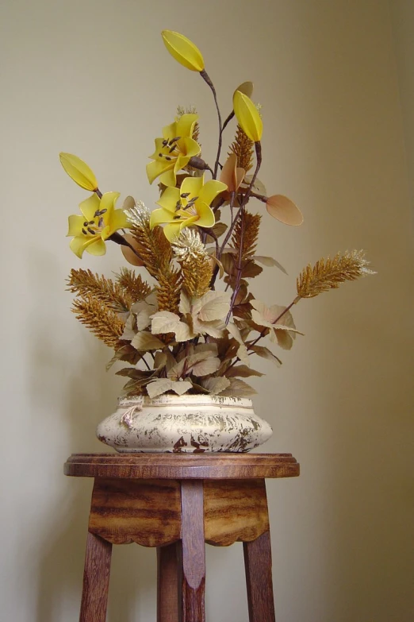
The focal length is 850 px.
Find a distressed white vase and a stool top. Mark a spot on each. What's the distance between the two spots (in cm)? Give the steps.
Distressed white vase: at (183, 425), depth: about 103.2 cm
Stool top: at (182, 465), depth: about 96.3 cm
Offset across the image: about 3.6 cm
Depth offset = 103.2 - 96.3 = 6.9 cm
Distance = sqrt(offset across the image^2 + depth offset^2) = sqrt(3.6^2 + 6.9^2) = 7.8 cm
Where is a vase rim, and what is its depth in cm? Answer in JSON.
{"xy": [185, 399], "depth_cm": 106.0}
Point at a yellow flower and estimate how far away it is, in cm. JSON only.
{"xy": [186, 206], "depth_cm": 109.7}
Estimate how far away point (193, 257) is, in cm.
104.6
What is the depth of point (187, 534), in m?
0.967
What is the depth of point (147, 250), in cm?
112.9
